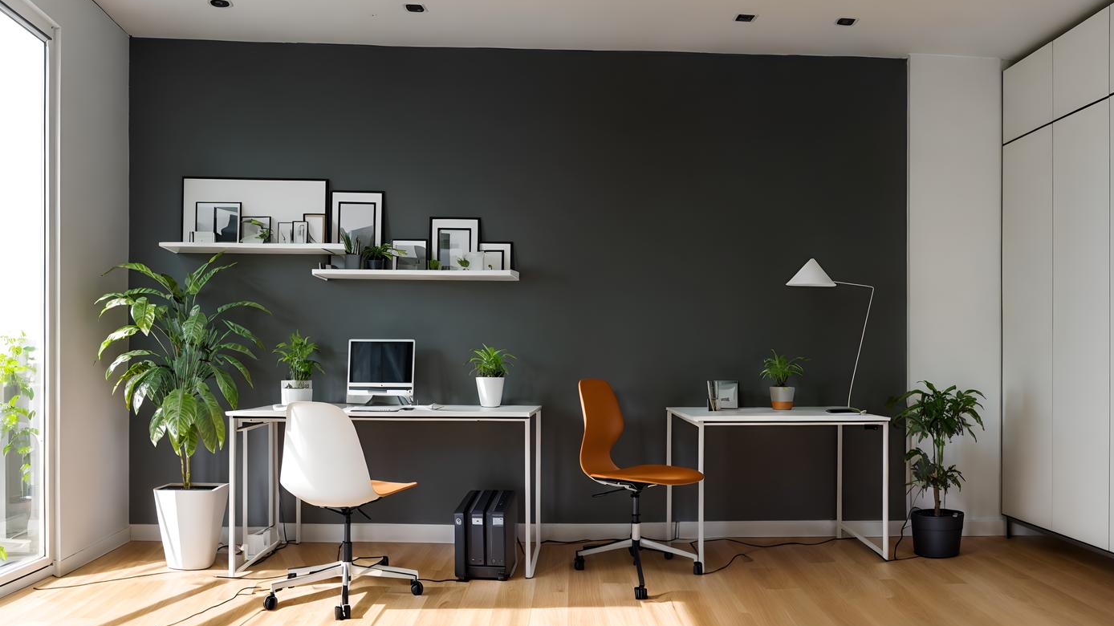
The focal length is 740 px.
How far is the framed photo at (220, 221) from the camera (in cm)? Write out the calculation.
Endpoints: (194, 221), (241, 221)
Real span: about 28.0 cm
Span in pixels = 241 - 194 = 47 px
Distance = focal length * real span / span in pixels = 740 * 28.0 / 47 = 440.9 cm
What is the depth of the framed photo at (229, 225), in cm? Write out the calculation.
Endpoints: (227, 203), (227, 242)
Real span: about 22.9 cm
Span in pixels = 242 - 203 = 39 px
Distance = focal length * real span / span in pixels = 740 * 22.9 / 39 = 434.5 cm
